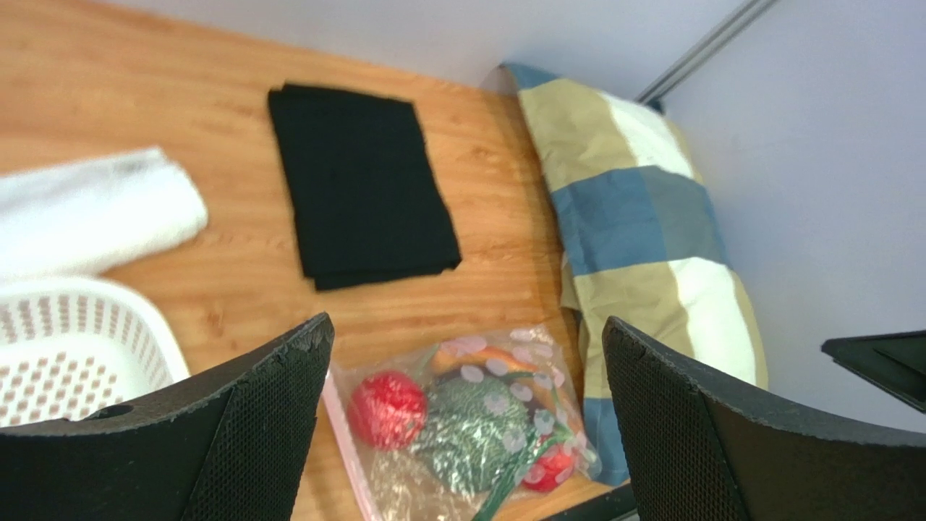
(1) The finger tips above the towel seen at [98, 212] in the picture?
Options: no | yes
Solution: no
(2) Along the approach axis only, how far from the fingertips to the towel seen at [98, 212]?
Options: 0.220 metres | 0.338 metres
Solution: 0.220 metres
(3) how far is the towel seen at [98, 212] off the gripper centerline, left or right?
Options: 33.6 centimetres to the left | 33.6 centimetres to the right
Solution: 33.6 centimetres to the left
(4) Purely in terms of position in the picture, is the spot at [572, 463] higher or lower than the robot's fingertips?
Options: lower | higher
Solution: lower
